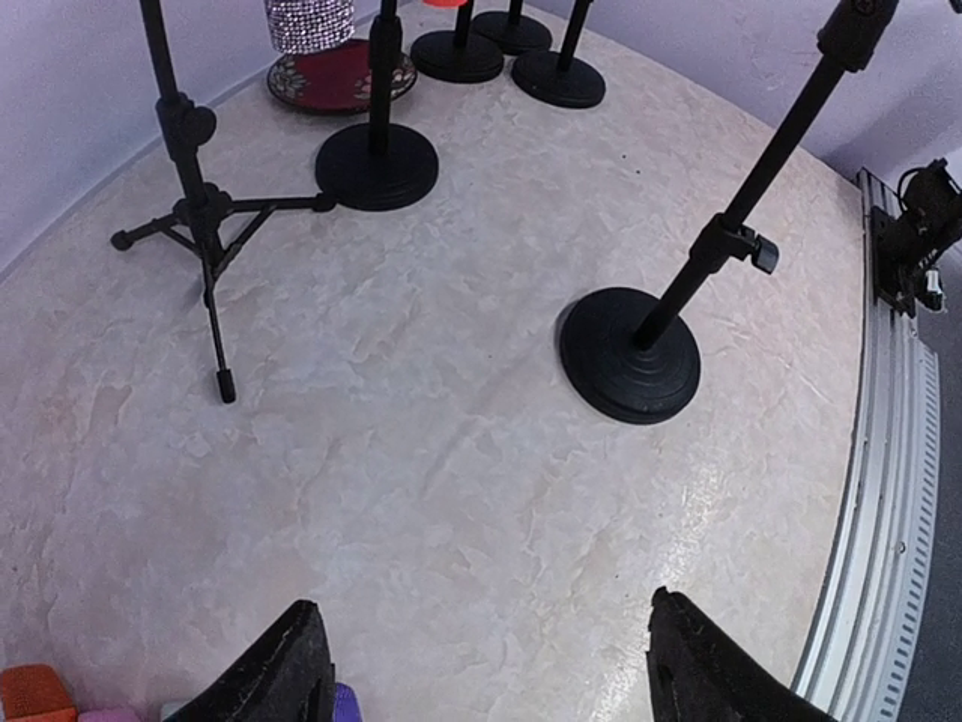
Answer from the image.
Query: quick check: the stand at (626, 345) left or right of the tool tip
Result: To reach the stand at (626, 345), the hand has to go right.
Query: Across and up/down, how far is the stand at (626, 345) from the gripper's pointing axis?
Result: The sideways and vertical offset from the gripper's axis to the stand at (626, 345) is 104 mm to the right and 68 mm down.
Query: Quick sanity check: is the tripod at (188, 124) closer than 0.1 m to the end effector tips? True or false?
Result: False
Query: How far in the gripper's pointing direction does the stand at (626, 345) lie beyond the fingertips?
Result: Only counting the approach direction, the stand at (626, 345) is forward of the fingertip plane by 281 mm.
